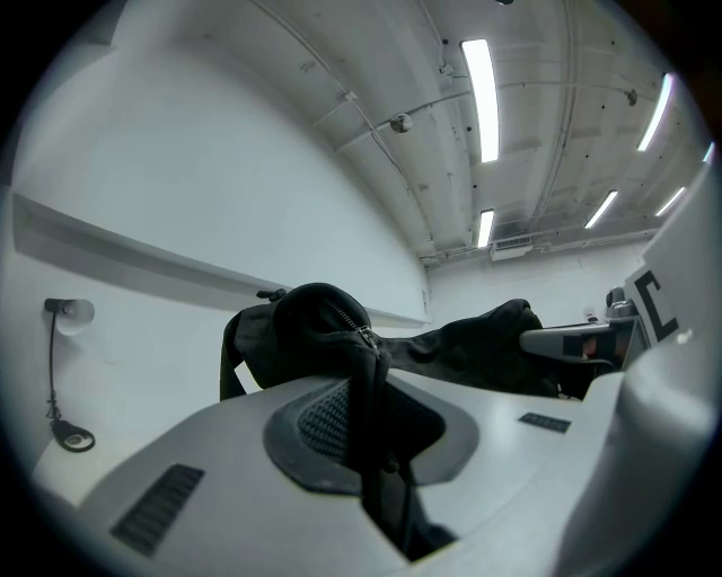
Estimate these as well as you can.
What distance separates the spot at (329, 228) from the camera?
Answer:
121.0 cm
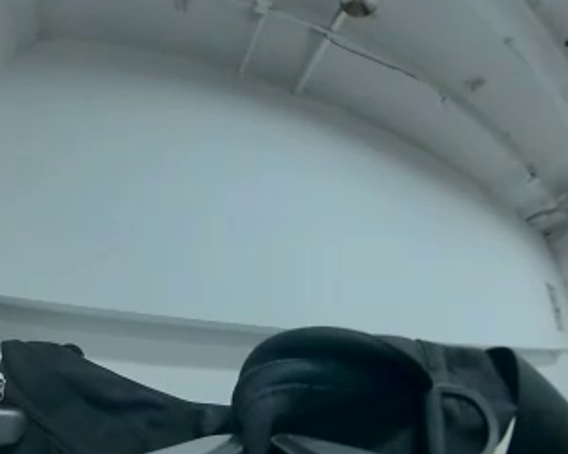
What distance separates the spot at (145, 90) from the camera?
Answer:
134.0 cm
